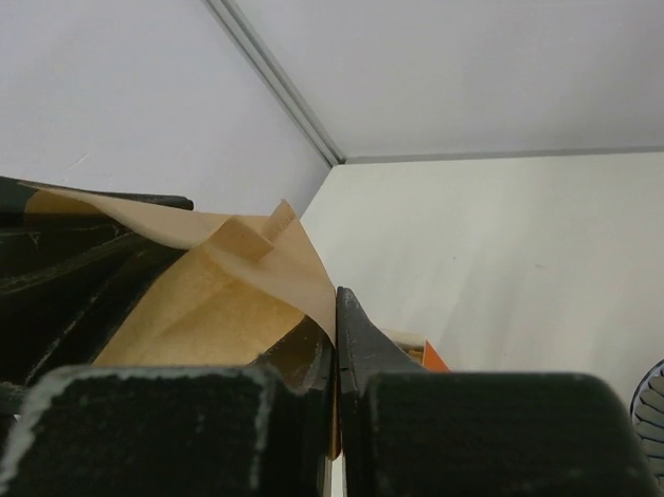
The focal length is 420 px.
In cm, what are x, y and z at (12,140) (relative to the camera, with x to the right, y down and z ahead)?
(-39.5, -13.4, 51.4)

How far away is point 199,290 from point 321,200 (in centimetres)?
65.2

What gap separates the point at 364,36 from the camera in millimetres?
581

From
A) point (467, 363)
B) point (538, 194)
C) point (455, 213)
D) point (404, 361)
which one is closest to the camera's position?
point (404, 361)

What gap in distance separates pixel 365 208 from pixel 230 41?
1.184 feet

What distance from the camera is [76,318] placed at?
13.5 centimetres

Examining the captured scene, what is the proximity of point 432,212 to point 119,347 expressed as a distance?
52.9cm

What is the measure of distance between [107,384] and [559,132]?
632 millimetres

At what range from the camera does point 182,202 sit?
17.0 cm

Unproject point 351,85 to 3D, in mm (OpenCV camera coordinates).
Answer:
(31, -269, 680)

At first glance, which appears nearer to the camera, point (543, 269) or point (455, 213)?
point (543, 269)

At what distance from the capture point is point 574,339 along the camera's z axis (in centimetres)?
40.4

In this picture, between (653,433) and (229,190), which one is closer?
(653,433)

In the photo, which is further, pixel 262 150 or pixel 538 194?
pixel 262 150

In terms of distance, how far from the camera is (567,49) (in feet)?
1.494

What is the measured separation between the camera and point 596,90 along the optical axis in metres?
0.477

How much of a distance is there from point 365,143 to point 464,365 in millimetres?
481

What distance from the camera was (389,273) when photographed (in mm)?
590

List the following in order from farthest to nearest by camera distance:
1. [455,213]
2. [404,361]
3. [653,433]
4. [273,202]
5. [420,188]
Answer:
[273,202], [420,188], [455,213], [653,433], [404,361]

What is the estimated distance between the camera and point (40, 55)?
20.57 inches

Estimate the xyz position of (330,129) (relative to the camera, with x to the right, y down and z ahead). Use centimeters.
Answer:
(-0.2, -23.3, 81.1)

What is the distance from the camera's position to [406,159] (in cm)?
75.0

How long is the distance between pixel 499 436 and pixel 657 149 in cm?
61.2
